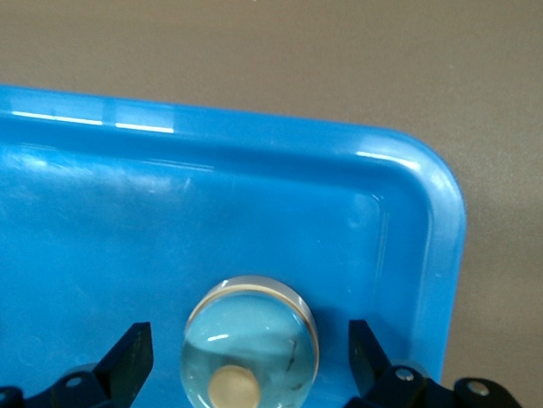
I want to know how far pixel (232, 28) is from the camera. Roughly 6.4 in
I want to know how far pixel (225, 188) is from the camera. Roughly 6.4 in
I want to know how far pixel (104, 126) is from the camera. Roughly 5.4 in
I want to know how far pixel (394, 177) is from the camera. Roughly 5.1 in
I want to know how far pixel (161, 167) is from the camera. Roughly 6.5 in
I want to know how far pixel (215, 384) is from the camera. Roughly 4.9 in
